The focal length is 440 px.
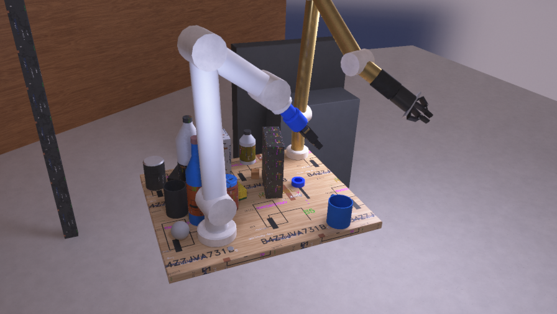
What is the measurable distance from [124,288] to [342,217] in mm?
1470

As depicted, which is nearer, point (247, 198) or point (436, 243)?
point (247, 198)

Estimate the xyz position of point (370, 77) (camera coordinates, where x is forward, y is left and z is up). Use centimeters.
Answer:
(133.4, -27.8, 24.0)

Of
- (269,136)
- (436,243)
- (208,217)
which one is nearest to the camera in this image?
(208,217)

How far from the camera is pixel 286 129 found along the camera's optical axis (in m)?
2.820

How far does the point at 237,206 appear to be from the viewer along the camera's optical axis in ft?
4.912

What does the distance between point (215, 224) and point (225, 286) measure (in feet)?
3.894

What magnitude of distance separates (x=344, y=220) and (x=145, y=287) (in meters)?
1.397

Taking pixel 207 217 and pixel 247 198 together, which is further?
pixel 247 198

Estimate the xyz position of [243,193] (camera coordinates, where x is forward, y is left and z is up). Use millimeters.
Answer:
(1557, 122, -129)

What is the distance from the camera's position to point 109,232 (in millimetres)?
2746

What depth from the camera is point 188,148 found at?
142.7 cm

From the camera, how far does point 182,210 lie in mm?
1453

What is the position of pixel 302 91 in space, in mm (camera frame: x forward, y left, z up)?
(1701, -92, 251)

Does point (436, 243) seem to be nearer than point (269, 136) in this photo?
No

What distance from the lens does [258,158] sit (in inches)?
72.39

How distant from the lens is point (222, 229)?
1341 mm

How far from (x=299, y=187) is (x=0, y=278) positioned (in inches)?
71.45

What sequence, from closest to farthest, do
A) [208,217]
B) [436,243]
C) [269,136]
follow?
[208,217]
[269,136]
[436,243]

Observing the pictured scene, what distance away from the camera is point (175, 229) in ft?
4.374

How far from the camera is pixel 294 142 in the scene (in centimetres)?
181.7

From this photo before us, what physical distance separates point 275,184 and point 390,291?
120.2 centimetres

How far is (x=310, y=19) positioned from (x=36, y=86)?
1504mm
